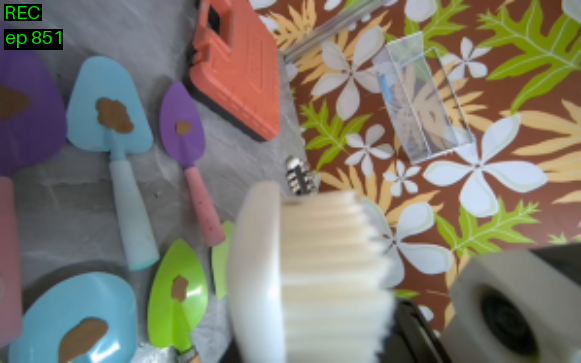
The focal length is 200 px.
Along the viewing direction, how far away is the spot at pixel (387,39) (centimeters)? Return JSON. {"estimate_cm": 59.8}
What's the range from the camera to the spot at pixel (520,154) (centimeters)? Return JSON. {"estimate_cm": 46.7}
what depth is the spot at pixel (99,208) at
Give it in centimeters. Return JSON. {"estimate_cm": 19.3}
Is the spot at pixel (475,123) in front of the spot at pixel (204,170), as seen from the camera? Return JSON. {"estimate": false}
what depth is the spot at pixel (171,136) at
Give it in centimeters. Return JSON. {"estimate_cm": 26.7}
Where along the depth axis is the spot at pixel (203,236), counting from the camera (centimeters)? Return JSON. {"estimate_cm": 25.7}
